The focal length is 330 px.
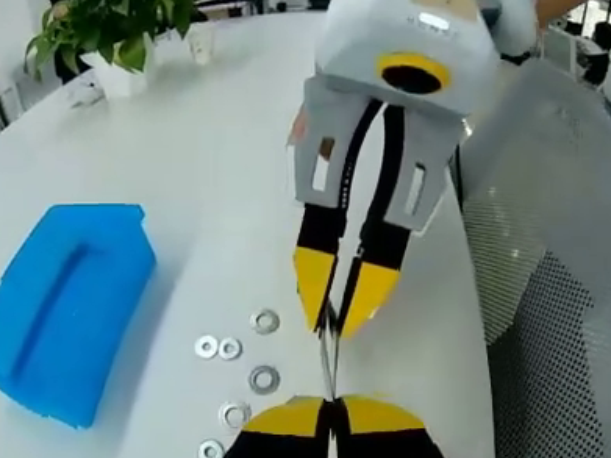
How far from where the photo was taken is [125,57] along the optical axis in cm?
49.9

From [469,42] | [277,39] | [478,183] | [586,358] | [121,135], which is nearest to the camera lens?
[469,42]

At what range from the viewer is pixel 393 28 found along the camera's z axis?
0.296 ft

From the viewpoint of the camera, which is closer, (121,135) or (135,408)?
(135,408)

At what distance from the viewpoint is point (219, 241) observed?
10.82 inches

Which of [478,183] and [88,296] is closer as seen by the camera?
[88,296]

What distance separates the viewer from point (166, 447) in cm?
15.2

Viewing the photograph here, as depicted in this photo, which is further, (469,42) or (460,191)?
(460,191)

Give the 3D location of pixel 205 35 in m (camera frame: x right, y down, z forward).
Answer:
(-0.249, -0.473, 0.679)

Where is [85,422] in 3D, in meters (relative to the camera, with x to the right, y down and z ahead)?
(-0.146, 0.121, 0.150)

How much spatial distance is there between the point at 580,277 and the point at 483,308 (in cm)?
9.4

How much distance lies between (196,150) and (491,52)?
364 mm

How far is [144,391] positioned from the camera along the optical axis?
7.03 inches

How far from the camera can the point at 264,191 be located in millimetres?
323

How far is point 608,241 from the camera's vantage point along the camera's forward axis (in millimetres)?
162

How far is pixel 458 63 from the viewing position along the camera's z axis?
0.094 metres

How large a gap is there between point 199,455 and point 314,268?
129 millimetres

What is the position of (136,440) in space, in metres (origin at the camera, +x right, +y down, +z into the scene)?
(-0.108, 0.127, 0.154)

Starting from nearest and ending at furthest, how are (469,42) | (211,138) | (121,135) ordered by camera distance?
(469,42), (211,138), (121,135)

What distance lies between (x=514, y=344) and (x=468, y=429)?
8.7 centimetres

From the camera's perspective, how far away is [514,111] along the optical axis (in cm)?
27.5

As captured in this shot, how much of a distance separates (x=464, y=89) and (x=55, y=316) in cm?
32.2

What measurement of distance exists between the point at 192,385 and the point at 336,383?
0.298 feet
